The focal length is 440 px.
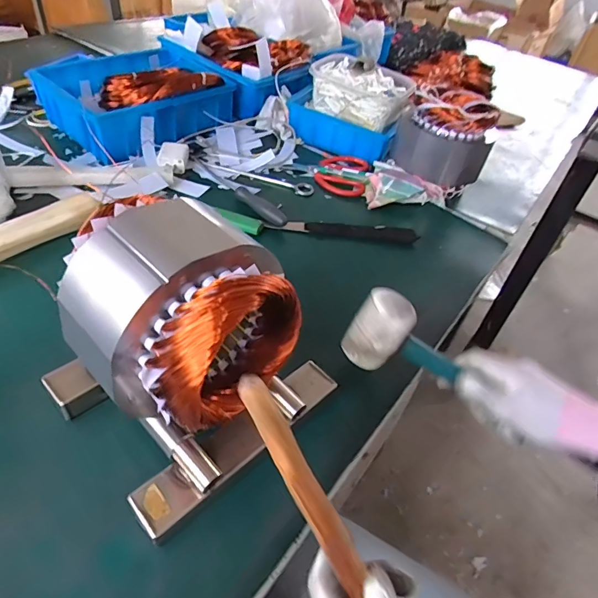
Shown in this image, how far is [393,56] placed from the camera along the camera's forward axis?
3.802 feet

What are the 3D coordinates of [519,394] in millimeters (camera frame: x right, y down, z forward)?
(197, 86, 391)

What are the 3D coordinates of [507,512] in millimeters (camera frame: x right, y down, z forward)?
(519, 531, 1093)

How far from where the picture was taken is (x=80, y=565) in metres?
0.309

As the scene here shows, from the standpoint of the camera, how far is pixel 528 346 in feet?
5.294

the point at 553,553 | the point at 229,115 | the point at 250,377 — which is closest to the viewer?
the point at 250,377

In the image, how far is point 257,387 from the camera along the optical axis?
0.949 feet

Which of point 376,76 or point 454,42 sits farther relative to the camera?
point 454,42

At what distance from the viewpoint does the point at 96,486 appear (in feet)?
1.122

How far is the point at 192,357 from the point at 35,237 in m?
0.352

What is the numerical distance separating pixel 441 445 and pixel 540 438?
32.64 inches

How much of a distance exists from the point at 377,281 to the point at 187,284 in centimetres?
39.6

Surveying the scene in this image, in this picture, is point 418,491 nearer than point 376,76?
No

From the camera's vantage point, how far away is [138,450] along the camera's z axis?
0.362 meters

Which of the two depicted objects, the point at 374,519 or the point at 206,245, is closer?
the point at 206,245

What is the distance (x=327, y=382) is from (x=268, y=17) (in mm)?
828

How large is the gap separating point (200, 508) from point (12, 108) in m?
0.764

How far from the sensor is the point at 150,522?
31.0 cm

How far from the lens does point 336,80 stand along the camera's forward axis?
0.716 m

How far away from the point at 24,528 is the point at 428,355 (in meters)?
0.357

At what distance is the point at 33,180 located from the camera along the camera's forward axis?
608 millimetres

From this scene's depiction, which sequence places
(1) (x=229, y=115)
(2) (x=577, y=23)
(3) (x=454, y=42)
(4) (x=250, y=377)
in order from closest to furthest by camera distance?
(4) (x=250, y=377) → (1) (x=229, y=115) → (3) (x=454, y=42) → (2) (x=577, y=23)

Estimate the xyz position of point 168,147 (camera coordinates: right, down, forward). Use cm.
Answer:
(-20.7, -24.0, 69.3)
